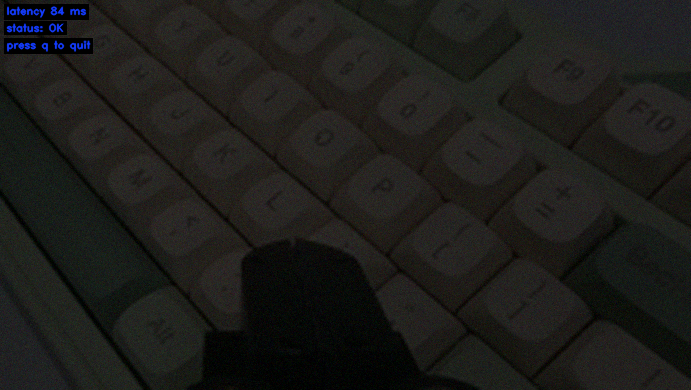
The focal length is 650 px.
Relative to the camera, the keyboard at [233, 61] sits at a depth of 6.6 inches.
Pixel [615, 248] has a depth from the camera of 5.1 inches.
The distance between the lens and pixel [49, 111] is 6.4 inches.
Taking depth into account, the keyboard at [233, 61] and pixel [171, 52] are 0.8 inches apart.
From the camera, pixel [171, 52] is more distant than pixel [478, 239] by 1.6 inches.
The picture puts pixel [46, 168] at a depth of 6.1 inches.
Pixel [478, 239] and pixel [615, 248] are 1.0 inches apart.
